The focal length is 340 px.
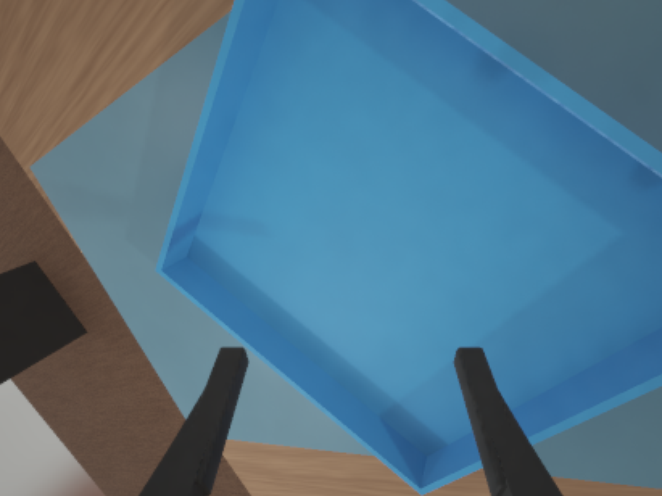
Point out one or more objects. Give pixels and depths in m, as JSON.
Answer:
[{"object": "tray", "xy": [437, 218], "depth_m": 0.157}]

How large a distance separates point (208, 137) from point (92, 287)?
89.16 inches

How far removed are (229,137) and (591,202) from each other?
17.4 cm

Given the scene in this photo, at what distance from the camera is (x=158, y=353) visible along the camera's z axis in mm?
324

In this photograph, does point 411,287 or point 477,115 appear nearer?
point 477,115

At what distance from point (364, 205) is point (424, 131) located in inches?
1.78

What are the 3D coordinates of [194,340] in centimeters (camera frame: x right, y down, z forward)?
(-11.3, 7.7, 29.1)

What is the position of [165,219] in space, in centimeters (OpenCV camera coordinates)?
(-11.6, -2.0, 24.4)

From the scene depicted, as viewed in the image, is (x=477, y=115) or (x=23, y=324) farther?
(x=23, y=324)

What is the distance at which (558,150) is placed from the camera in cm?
12.6

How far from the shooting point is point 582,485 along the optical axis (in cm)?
18.7

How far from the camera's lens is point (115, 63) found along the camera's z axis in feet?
0.677

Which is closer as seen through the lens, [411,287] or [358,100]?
[358,100]

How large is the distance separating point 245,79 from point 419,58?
0.084 meters

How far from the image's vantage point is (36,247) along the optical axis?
2.096 meters

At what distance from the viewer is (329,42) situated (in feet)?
0.481

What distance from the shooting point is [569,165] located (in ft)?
0.416

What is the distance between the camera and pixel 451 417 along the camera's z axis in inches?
7.98
